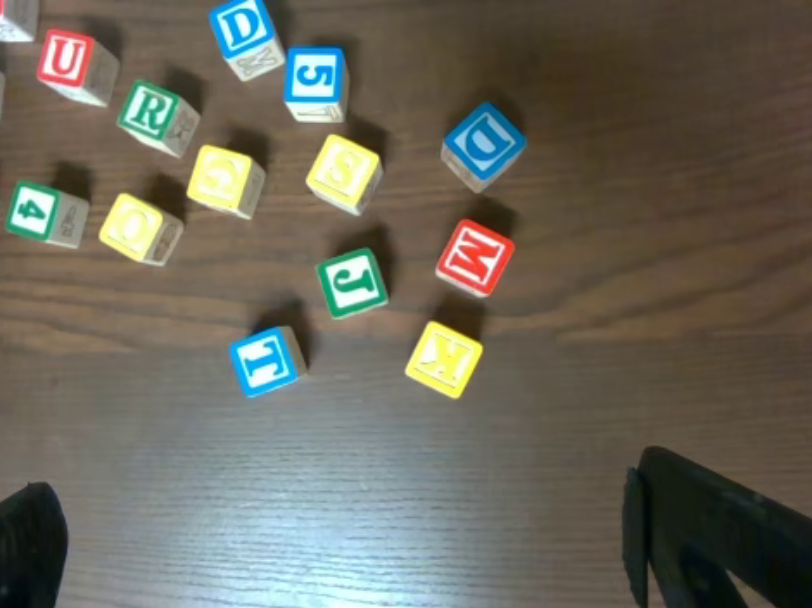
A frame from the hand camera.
Seen from the reverse side of a transparent slide of this photo, which side of the green-R wooden cube at (x=159, y=120) is the yellow block at (x=448, y=353) on: left or right?
A) right B) left
B
Seen through the back of a slide of this image, which side holds the blue-lettered cube at (x=268, y=360), left or right?
A) right B) left
A
Picture this frame reflected across its vertical center line. On which side of the green-R wooden cube at (x=159, y=120), left or right, does the yellow block at (x=448, y=353) land?
A) right B) left
B
Is the claim 'the blue-lettered cube at (x=268, y=360) is not on the left side of the photo' correct?
A) yes B) no
B
